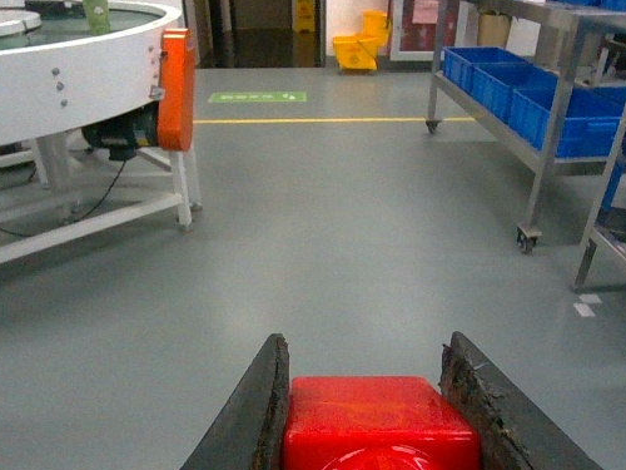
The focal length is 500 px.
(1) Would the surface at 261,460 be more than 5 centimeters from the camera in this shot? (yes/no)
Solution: yes
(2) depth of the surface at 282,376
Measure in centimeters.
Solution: 8.0 centimeters
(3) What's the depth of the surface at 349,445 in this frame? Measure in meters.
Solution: 0.078 meters
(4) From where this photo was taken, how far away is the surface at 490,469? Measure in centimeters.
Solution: 7.5 centimeters
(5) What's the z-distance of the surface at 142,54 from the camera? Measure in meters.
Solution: 1.712 meters
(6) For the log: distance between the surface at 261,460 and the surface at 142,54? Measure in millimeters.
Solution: 1855 millimeters
